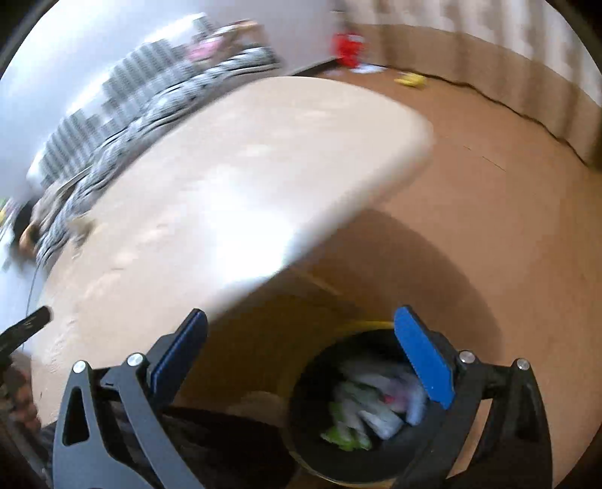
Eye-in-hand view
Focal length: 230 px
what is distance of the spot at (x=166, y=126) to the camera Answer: 71.1 centimetres
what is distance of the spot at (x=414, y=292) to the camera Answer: 54.7 centimetres
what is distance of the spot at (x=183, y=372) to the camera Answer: 7.9 centimetres
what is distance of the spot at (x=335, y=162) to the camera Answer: 19.7 centimetres
